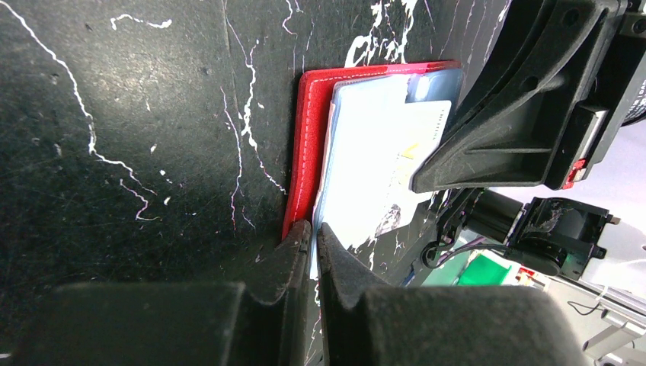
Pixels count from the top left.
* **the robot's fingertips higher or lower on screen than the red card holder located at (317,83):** lower
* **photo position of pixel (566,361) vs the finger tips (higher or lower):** lower
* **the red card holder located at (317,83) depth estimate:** 11.8 cm
